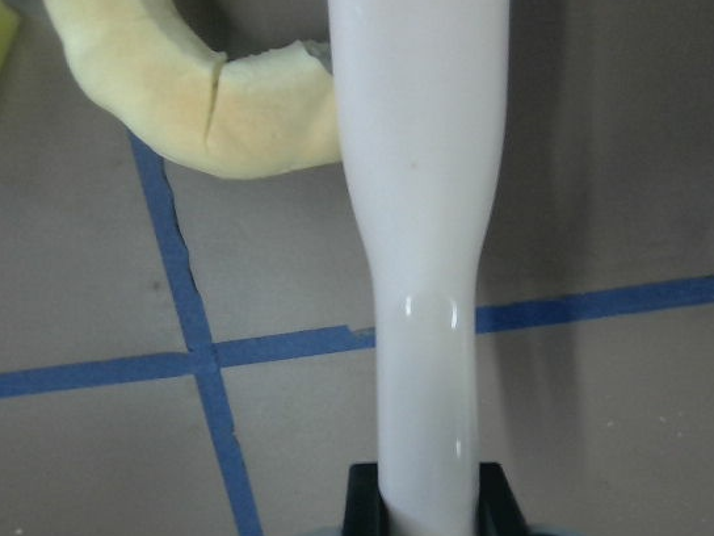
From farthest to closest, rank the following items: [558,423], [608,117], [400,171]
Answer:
[558,423] → [608,117] → [400,171]

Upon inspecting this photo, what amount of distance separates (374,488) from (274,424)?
3.63 inches

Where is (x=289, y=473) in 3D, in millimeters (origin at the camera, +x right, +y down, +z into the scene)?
(-26, 79, 233)

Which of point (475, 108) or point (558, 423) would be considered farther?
point (558, 423)

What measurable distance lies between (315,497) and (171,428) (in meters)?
0.061

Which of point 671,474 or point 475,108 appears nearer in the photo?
point 475,108

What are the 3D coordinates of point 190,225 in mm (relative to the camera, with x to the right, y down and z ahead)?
(-56, -14, 209)

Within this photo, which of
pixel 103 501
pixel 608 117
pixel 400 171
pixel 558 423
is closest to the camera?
pixel 400 171

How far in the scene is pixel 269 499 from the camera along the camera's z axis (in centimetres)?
23.8

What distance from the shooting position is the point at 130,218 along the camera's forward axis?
0.688 feet

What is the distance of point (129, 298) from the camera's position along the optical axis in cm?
21.8

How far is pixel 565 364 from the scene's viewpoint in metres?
0.211

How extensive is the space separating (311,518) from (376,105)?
0.572ft

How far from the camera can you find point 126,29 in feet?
0.544

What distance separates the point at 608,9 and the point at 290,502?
20.4 cm

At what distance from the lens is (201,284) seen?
214 mm

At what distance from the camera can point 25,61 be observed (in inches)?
7.81

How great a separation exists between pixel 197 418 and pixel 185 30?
136 mm

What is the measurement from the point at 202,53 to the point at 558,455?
0.594 feet

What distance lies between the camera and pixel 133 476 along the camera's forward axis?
240 millimetres

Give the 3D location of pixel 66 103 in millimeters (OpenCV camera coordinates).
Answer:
(-94, -53, 201)

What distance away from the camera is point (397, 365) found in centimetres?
13.2

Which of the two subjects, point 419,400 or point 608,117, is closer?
point 419,400
